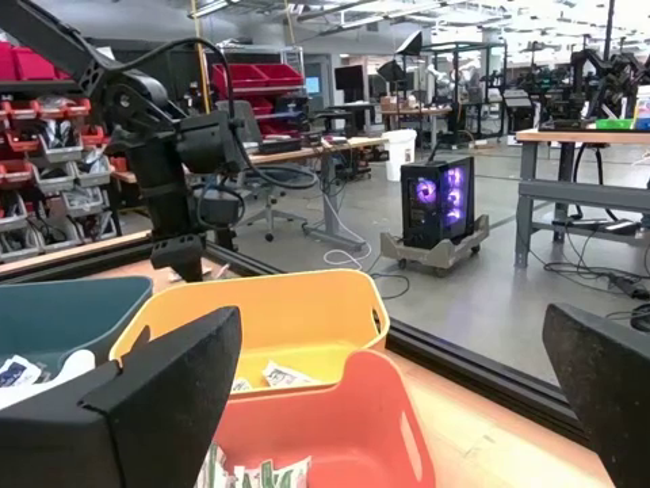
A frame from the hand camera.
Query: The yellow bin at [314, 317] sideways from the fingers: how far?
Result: 0.045 m left, approximately.
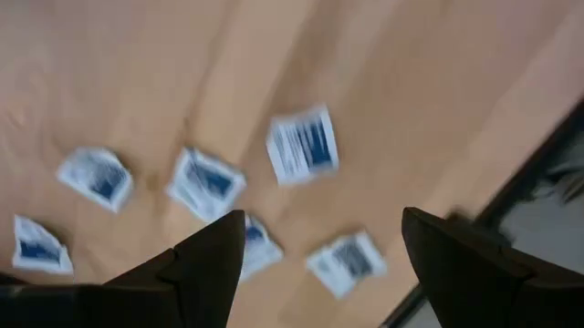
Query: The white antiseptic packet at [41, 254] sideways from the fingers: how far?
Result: 0.230 m left, approximately.
